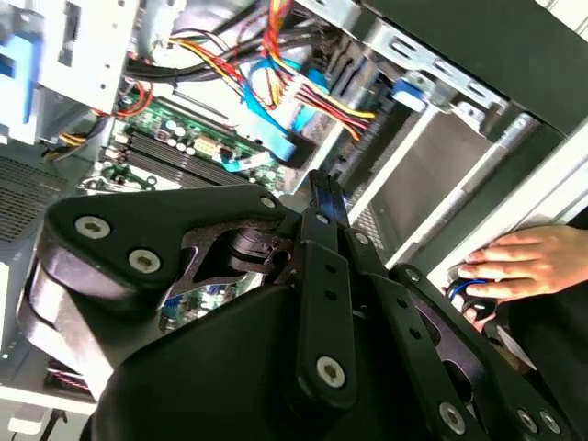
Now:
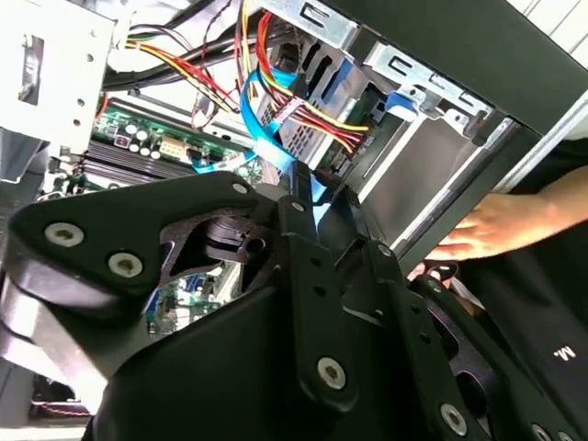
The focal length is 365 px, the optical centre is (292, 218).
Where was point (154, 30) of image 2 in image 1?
[199, 35]
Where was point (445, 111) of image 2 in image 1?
[455, 103]
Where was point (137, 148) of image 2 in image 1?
[174, 143]
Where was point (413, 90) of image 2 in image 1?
[421, 78]
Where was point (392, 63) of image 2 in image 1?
[394, 45]
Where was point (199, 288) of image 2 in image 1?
[222, 292]
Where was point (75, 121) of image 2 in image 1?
[102, 85]
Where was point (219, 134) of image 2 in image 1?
[252, 138]
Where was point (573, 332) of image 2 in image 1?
out of view
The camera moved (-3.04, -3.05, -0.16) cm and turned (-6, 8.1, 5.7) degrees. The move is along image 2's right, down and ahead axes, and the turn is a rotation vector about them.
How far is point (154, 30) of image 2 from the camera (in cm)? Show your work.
Same point in image 1: (199, 35)
Lens distortion: small
Without the rotation = (199, 35) rotated by (6, -8.1, -5.7) degrees = (111, -13)
Shift in x = 111 - 154 = -43 px
Pixels from centre = 111 - 292 = -181 px
Depth = (focal length · move right - pixels from centre · move ahead) / shift = (365 · (-3.04) - (-181) · (-0.16)) / (-43) = (-1109.6 - 28.96) / (-43) = -1138.56 / (-43) = 26.5 cm
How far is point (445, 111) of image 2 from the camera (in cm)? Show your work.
Same point in image 1: (455, 103)
Lens distortion: small
Without the rotation = (455, 103) rotated by (6, -8.1, -5.7) degrees = (388, 53)
Shift in y = 53 - 111 = -58 px
Pixels from centre = 53 - 218 = -165 px
Depth = (focal length · move down - pixels from centre · move ahead) / shift = (365 · (-3.05) - (-165) · (-0.16)) / (-58) = (-1113.25 - 26.4) / (-58) = -1139.65 / (-58) = 19.6 cm
